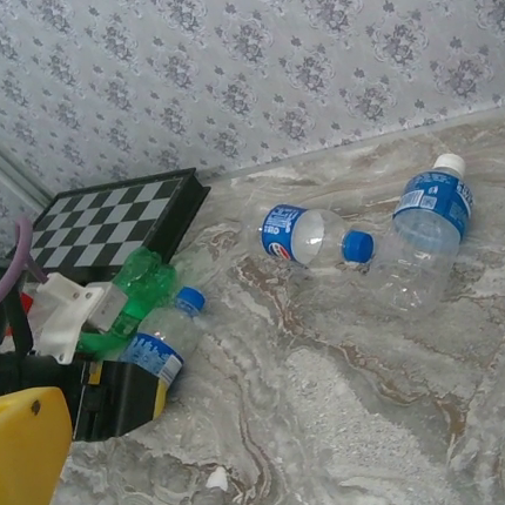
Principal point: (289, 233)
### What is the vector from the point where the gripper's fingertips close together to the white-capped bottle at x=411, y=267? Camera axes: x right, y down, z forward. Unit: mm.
(99, -8, 282)

